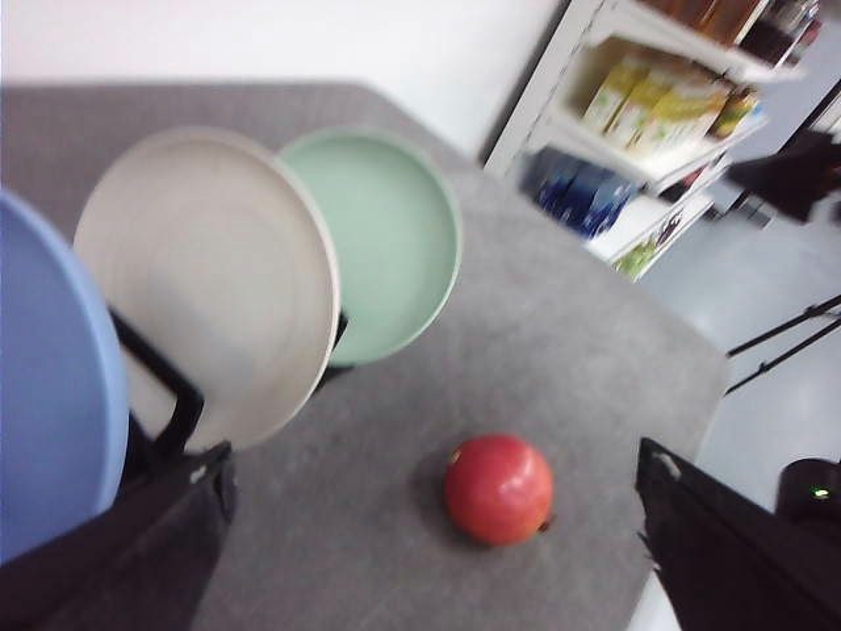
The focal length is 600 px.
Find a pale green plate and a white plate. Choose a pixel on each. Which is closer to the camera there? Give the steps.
Pale green plate: at (384, 200), depth ≈ 52.4 cm
White plate: at (203, 239), depth ≈ 40.3 cm
Compare the depths: 40.3 < 52.4
Answer: white plate
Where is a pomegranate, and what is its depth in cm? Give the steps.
Location: (497, 480)
Opposite edges: (498, 434), (498, 543)
Apparent span = 543 - 434 = 109 px
Actual span ≈ 7.8 cm
Depth = focal length * actual span / apparent span = 600 * 7.8 / 109 = 42.9 cm
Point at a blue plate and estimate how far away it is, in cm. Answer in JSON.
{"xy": [66, 404], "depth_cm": 25.5}
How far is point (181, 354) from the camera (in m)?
0.408
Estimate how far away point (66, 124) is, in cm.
62.0
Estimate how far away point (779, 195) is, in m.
0.433
